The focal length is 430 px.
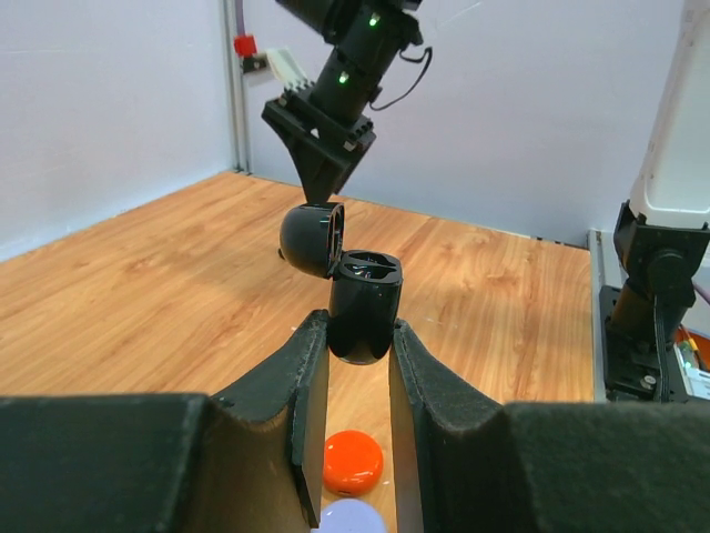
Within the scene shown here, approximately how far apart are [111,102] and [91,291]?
336 mm

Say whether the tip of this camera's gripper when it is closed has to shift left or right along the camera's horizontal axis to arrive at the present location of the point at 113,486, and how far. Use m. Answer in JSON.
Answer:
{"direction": "left", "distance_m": 0.016}

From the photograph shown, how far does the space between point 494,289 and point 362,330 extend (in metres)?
0.48

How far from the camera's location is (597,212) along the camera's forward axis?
73.7 cm

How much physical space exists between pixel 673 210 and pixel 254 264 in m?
0.47

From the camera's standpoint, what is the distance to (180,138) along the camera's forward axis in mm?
814

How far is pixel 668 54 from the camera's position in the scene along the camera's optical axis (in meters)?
0.61

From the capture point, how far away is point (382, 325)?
12.0 centimetres

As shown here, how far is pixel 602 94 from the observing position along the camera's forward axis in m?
0.66

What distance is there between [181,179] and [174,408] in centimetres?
89.6

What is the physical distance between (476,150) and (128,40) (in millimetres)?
596

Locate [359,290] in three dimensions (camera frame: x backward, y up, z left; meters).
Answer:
(-0.116, -0.005, 0.001)

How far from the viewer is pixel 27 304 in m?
0.48

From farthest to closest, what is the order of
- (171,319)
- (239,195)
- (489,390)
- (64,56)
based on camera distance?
(239,195), (64,56), (171,319), (489,390)

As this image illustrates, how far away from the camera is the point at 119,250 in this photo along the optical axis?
1.958ft

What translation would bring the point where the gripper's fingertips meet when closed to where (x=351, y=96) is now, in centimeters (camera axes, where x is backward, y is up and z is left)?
(-26.8, 18.7, 1.0)

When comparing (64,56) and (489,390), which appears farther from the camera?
(64,56)

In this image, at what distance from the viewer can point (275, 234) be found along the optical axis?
2.186ft

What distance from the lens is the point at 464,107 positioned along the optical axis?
74.7 cm

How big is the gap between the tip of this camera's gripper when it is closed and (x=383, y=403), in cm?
26.0

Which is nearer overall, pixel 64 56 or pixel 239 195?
pixel 64 56

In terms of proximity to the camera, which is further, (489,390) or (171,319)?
(171,319)

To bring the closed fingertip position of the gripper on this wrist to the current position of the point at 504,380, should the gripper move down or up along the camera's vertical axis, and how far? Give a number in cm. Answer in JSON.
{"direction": "down", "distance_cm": 8.9}

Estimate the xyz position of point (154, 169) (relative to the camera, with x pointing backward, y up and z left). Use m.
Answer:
(-0.778, 0.182, 0.374)

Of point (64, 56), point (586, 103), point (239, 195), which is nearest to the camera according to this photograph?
point (64, 56)

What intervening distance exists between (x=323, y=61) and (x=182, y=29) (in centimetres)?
25.2

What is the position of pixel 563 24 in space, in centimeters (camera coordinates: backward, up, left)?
(-63.9, 36.6, -30.0)
